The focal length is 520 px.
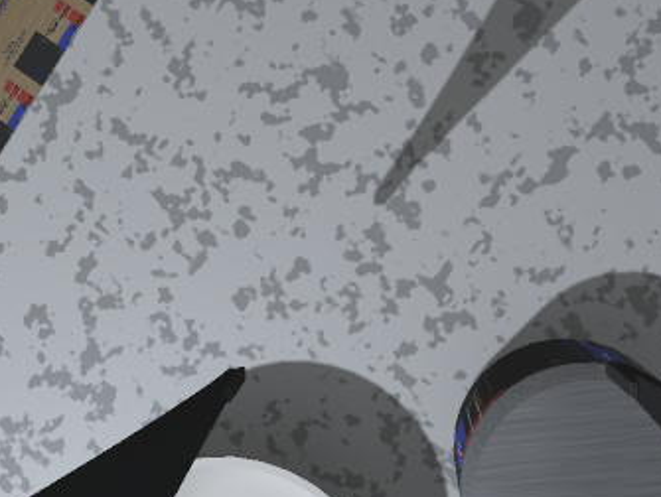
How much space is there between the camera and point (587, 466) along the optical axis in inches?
6.63

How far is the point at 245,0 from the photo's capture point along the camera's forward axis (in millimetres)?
199

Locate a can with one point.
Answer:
[579, 484]

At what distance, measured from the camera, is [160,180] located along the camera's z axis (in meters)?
0.214

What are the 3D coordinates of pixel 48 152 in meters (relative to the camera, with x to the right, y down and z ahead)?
(-0.115, -0.041, 0.220)

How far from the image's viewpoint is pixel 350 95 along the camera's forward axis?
0.198m

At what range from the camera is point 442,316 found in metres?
0.204

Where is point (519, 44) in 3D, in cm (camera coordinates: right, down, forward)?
(7.3, -7.8, 18.5)

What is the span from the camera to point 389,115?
197mm

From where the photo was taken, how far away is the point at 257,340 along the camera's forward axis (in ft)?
0.712

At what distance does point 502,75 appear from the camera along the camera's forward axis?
18.8 cm
